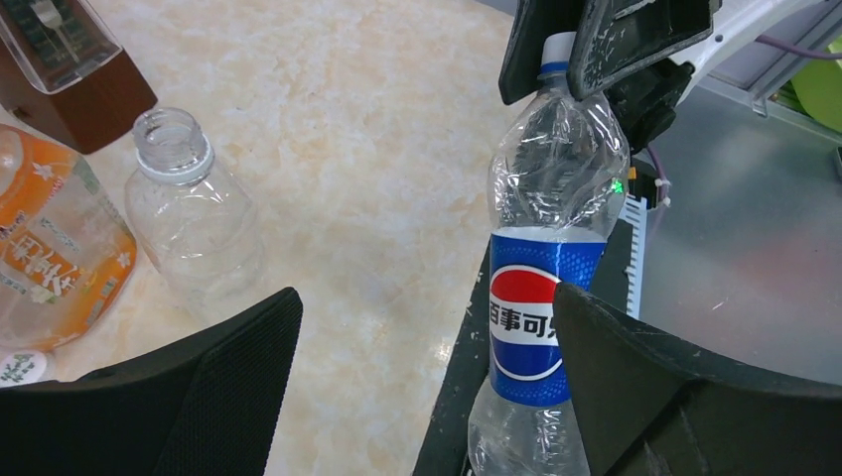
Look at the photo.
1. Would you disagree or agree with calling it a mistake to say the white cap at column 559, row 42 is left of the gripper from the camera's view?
agree
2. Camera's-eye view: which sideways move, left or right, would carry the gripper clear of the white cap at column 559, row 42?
left
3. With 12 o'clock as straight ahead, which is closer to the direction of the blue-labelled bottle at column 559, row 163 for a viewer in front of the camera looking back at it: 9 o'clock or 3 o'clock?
9 o'clock
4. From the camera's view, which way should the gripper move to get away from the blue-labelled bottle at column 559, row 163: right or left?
left
